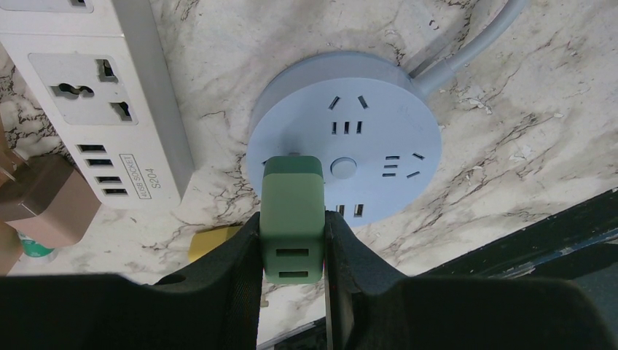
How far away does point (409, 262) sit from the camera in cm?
30.1

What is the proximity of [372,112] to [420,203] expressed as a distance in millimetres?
118

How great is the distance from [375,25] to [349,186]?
0.282 ft

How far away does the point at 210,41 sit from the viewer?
6.09 inches

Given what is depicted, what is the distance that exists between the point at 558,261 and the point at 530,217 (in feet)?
0.28

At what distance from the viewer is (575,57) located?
16.8 cm

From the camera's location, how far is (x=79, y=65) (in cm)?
12.9

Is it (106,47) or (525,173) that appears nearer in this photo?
(106,47)

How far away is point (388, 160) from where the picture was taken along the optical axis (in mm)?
174

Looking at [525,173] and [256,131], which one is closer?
[256,131]

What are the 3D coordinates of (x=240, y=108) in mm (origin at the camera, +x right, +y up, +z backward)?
(-41, 41, -181)

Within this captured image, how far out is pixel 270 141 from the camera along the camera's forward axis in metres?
0.16

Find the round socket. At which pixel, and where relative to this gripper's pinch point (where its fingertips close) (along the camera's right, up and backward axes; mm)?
(379, 131), offset (41, 43, -11)

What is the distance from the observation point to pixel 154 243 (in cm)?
26.5

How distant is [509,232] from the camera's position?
27.5 centimetres

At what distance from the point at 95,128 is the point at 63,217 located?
0.251 ft

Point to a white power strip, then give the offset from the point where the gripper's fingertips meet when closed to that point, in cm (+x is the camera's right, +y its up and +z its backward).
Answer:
(87, 44), offset (-8.1, 7.2, 2.6)

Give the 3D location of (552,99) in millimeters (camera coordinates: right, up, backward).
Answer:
(143, 47, -185)

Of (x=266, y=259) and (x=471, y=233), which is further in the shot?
(x=471, y=233)
